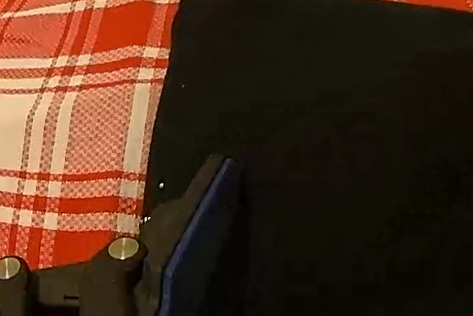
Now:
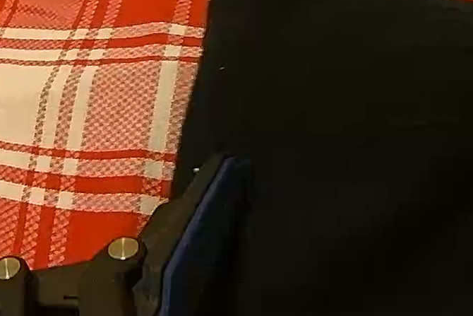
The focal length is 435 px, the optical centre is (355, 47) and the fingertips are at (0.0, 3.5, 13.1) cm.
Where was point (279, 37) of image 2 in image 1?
[242, 56]
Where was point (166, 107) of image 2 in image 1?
[140, 129]
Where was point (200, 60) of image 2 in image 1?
[164, 82]
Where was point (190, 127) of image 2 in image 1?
[158, 148]
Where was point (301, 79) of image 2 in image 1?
[262, 97]
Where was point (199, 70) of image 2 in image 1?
[162, 92]
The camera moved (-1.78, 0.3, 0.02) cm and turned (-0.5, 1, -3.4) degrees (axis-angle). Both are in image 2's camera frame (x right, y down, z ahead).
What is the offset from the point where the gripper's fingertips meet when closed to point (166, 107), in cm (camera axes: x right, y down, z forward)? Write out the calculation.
In image 1: (140, 129)
Lens distortion: too large to triangulate
Estimated depth ≈ 15.7 cm
Right of the camera ≈ -7.4 cm
Down from the camera ≈ 2.3 cm
From the fingertips = (right, down, depth) - fingertips = (-7.4, 2.3, 15.7) - (0.0, 3.5, 13.1) = (-7.4, -1.2, 2.6) cm
If I closed now, would that point be between the fingertips? no
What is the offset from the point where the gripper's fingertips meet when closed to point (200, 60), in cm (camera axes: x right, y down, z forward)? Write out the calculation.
In image 1: (164, 82)
Lens distortion: too large to triangulate
Estimated depth ≈ 15.9 cm
Right of the camera ≈ -5.9 cm
Down from the camera ≈ 0.5 cm
From the fingertips = (right, down, depth) - fingertips = (-5.9, 0.5, 15.9) - (0.0, 3.5, 13.1) = (-5.9, -3.0, 2.8) cm
If I closed now, would that point be between the fingertips? no
